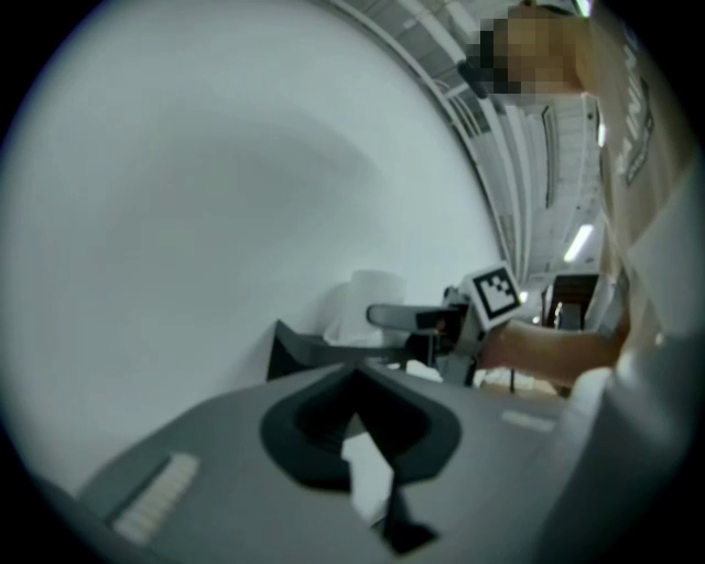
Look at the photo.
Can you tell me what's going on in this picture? A fisheye view shows a person in a light brown shirt holding a gripper device with a patterned marker next to a whitish cylindrical object, against a plain pale wall in a large indoor space.
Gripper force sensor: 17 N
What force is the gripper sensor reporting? The gripper force sensor reports 17 N.
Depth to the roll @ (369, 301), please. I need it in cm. 20.0 cm
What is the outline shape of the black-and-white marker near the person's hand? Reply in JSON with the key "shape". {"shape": "square"}
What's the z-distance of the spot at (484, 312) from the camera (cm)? 14.9 cm
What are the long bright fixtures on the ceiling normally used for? Lighting the room
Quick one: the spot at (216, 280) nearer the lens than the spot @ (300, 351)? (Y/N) N
